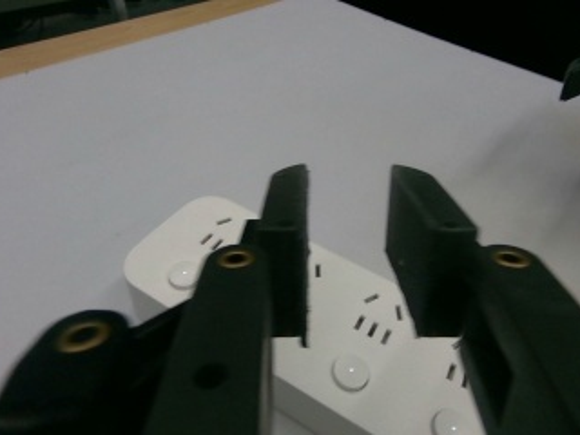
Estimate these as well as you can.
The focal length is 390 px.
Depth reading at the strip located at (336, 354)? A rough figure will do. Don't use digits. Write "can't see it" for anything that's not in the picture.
One hundred fifty-seven millimetres.
